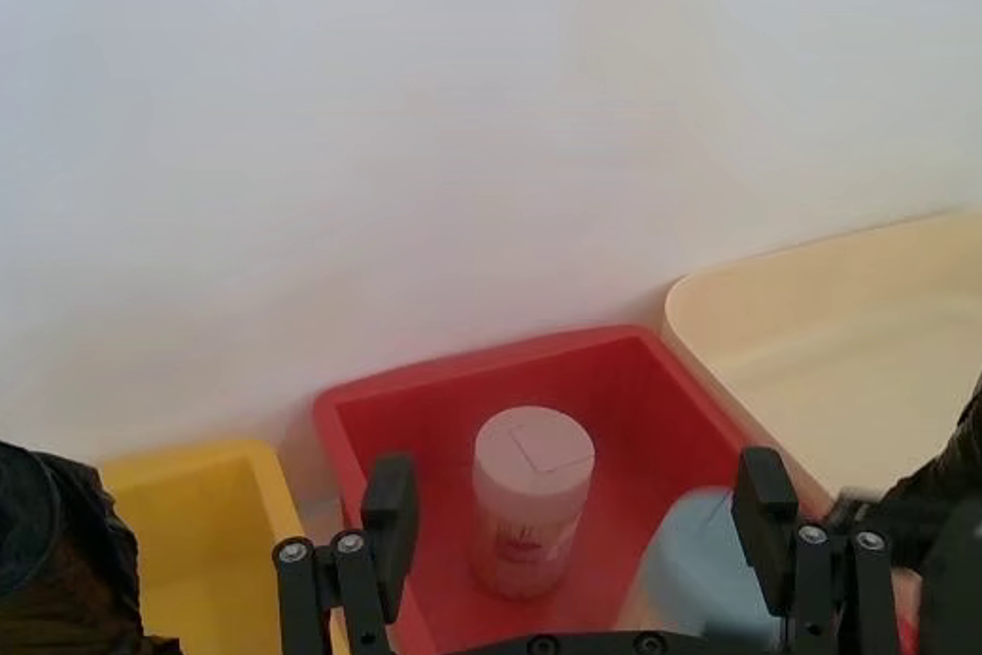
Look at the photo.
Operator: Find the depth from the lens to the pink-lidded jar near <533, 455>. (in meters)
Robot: 0.307 m
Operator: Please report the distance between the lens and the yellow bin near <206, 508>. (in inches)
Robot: 12.2 in
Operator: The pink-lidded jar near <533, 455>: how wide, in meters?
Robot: 0.043 m
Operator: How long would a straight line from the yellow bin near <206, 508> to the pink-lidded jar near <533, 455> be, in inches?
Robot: 5.5 in
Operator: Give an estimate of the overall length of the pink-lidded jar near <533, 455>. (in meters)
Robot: 0.087 m
